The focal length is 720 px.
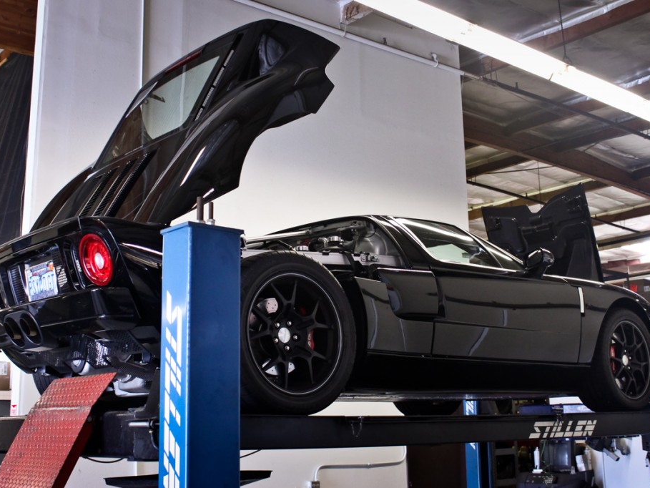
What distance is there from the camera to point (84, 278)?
223cm

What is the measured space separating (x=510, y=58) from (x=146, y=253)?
434cm

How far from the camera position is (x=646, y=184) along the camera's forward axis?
1198 centimetres

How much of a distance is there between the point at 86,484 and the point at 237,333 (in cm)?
352

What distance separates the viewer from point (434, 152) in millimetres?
7576

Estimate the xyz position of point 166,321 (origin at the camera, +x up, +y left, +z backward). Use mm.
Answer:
(-189, 387, -1760)

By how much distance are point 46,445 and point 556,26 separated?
6907 millimetres

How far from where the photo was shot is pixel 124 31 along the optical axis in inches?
223

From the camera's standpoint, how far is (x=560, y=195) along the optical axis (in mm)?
4097

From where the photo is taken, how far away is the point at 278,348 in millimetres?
2303

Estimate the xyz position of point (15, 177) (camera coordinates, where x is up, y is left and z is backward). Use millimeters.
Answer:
(592, 2742, -6379)

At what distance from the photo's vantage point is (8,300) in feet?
8.41

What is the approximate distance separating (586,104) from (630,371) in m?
6.28

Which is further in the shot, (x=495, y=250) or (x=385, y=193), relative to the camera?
(x=385, y=193)

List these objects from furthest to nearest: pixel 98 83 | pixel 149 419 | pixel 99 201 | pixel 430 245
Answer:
pixel 98 83, pixel 430 245, pixel 99 201, pixel 149 419

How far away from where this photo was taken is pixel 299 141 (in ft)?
21.5

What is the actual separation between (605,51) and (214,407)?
7.62 m

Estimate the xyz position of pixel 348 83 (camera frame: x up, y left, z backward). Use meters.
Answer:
(1.57, -0.23, -7.07)

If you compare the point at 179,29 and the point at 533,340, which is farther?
the point at 179,29

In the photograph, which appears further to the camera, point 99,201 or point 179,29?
point 179,29

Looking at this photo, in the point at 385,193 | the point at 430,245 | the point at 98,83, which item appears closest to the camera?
the point at 430,245

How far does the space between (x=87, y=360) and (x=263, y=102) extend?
109 centimetres

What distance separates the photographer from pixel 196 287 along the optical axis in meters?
1.71
